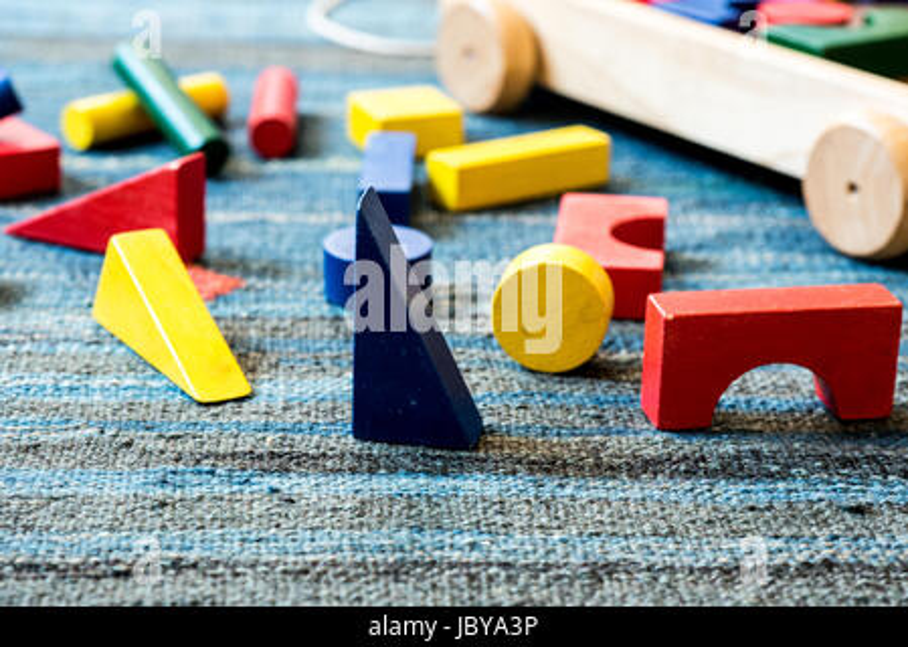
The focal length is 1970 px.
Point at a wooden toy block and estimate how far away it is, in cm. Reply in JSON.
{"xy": [403, 352], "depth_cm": 46.1}
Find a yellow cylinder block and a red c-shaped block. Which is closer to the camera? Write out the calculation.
Yellow cylinder block: pixel (132, 114), depth: about 65.6 cm
Red c-shaped block: pixel (769, 336), depth: about 47.0 cm
Compare the depths: 47.0 < 65.6
Closer to the camera: red c-shaped block
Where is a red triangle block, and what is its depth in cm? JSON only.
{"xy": [130, 211], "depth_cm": 56.1}
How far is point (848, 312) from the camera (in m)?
0.471
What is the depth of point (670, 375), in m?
0.472
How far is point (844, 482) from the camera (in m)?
0.461
